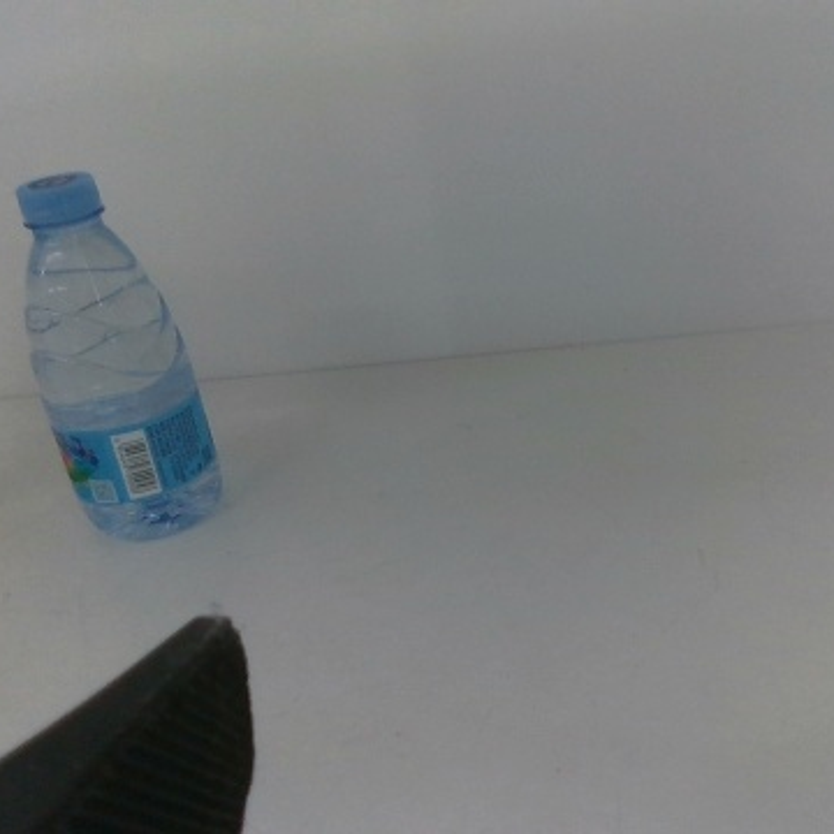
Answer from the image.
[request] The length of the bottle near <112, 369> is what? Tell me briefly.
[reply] Around 16.9 cm long.
